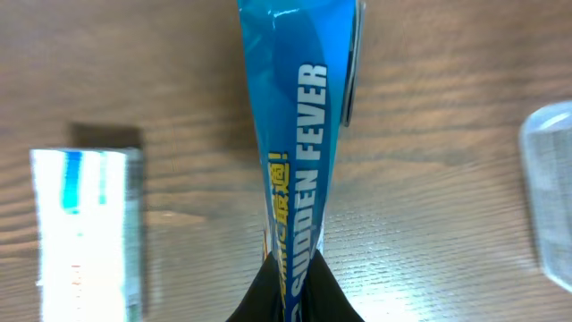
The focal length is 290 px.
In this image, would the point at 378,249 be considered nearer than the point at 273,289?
No

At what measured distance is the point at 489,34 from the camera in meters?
0.178

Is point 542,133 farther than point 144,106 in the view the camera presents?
No

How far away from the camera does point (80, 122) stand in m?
0.195

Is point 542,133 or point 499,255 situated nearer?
point 542,133

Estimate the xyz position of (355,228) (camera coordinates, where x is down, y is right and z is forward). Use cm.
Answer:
(4.4, 4.4, 18.9)

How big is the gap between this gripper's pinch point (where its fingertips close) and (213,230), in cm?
11.1

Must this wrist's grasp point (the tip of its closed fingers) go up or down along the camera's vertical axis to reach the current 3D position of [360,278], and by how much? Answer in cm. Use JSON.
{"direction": "down", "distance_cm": 4.4}

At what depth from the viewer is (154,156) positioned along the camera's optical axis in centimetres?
19.3

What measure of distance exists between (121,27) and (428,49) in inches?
7.84

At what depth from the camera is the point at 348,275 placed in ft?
0.628

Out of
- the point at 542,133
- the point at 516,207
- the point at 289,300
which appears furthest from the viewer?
the point at 516,207

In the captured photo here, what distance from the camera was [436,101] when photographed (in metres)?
0.182

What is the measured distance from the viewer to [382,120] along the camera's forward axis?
18.4 cm

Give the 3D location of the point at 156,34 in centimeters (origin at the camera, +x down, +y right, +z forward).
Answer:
(-8.3, -8.6, 18.9)

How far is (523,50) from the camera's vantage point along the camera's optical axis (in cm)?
17.7

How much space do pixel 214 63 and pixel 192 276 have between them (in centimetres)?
14.4

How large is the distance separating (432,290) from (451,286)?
0.51 inches

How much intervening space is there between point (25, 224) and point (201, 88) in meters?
0.157

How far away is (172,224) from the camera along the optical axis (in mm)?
196

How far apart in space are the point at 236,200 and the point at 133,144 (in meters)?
0.079

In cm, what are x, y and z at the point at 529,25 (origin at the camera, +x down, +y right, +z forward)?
(-8.3, 14.8, 17.6)

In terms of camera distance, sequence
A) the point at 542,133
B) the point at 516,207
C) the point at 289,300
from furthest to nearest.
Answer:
the point at 516,207
the point at 542,133
the point at 289,300

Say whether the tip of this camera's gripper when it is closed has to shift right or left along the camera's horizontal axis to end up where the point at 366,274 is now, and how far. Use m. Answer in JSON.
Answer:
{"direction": "right", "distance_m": 0.053}

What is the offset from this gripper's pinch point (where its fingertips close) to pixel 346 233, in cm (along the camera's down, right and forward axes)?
(1.4, 3.9, 9.4)

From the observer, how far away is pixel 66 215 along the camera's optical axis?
165 millimetres

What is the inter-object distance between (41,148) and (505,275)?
32.1 cm
